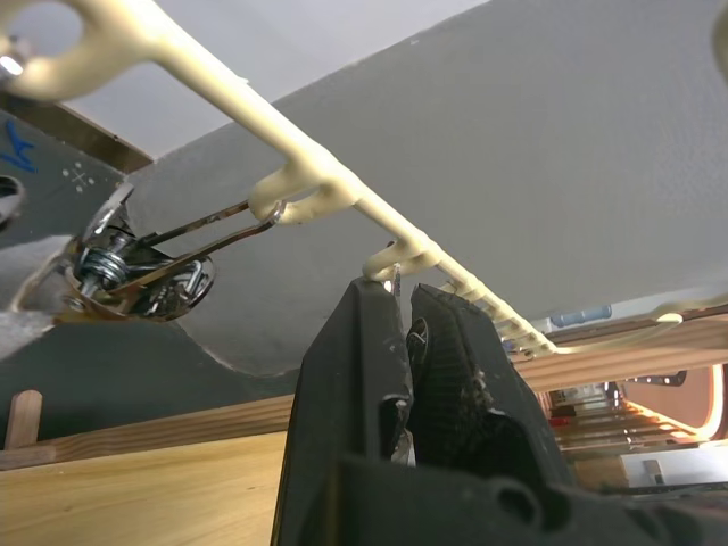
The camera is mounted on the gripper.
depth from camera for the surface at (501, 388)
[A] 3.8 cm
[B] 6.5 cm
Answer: B
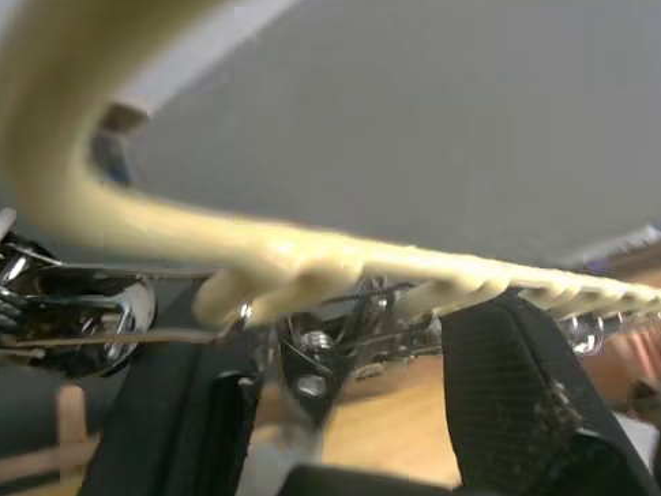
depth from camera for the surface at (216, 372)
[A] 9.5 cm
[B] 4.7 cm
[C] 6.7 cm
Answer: C
